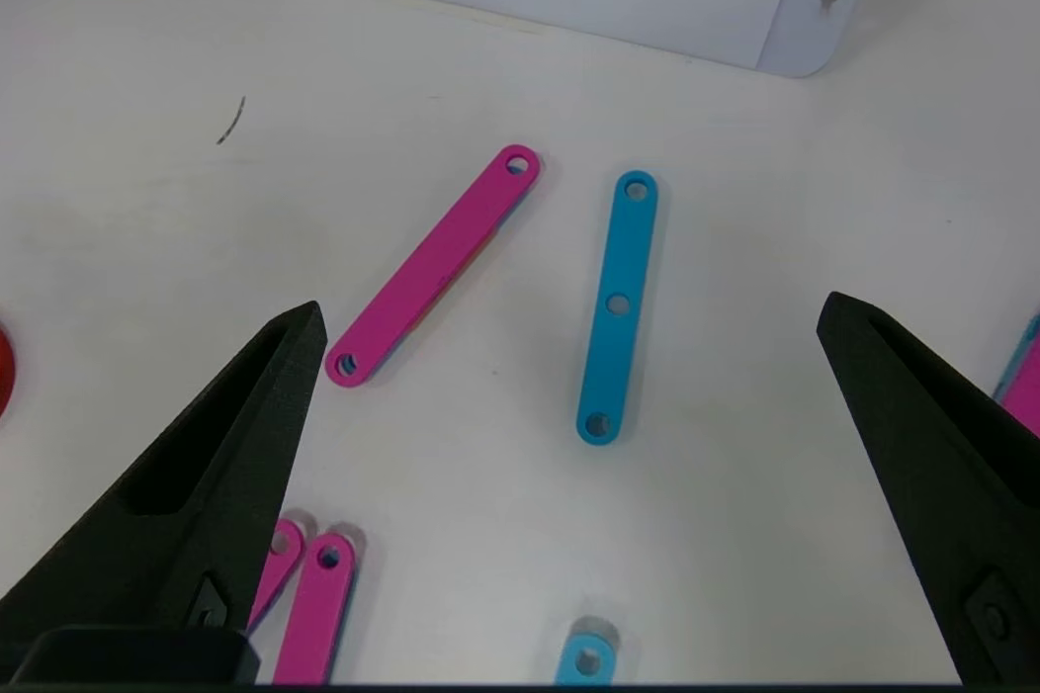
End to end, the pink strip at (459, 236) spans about 13 cm.
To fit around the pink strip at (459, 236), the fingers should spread 2 cm.
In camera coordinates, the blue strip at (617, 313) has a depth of 27 cm.
